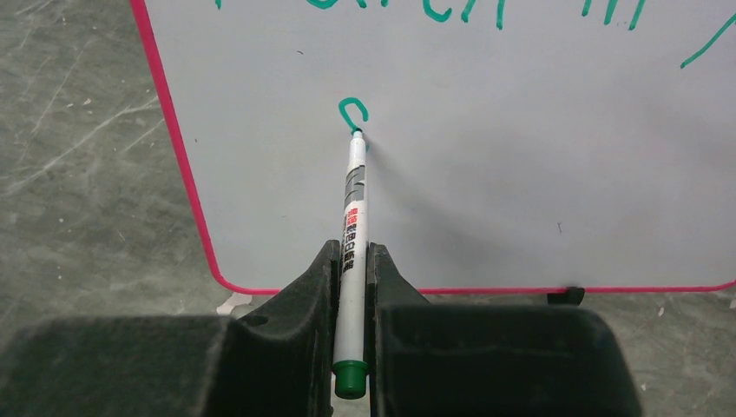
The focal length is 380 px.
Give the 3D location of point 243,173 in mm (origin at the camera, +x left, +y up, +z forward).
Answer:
(74, 19, 213)

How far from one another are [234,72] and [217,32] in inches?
0.72

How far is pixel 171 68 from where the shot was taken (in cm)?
17.4

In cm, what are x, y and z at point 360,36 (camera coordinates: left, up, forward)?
(0.7, 7.7, 17.0)

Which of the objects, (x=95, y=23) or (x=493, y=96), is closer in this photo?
(x=493, y=96)

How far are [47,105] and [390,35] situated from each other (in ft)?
1.04

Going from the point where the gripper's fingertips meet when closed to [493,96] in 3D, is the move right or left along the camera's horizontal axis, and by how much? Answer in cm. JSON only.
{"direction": "right", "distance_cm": 6.6}

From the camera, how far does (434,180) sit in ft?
0.73

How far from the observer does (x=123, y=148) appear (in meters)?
0.31

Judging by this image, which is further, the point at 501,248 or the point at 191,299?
the point at 191,299

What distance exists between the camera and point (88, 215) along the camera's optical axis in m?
0.30

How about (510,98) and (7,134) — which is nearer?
(510,98)

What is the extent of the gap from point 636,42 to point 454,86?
88 millimetres

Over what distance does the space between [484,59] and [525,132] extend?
50 mm

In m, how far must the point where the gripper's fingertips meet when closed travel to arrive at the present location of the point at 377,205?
0.09

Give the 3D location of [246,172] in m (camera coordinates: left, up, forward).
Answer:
(0.072, 0.019, 0.212)

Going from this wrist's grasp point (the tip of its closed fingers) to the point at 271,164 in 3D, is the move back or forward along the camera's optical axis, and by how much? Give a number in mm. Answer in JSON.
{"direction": "forward", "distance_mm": 61}

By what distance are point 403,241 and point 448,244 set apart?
0.03 metres

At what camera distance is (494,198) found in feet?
0.77

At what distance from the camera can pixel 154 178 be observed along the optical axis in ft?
1.02

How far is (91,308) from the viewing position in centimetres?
28.4

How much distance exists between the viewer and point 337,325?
0.11 meters

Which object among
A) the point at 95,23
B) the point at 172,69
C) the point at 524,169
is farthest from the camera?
the point at 95,23

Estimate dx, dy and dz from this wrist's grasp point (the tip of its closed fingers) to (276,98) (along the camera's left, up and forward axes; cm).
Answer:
(4.3, 7.2, 3.7)

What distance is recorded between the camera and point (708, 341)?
1.092ft

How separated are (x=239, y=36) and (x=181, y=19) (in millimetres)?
24

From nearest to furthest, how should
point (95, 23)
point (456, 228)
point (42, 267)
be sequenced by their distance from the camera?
point (456, 228) → point (42, 267) → point (95, 23)
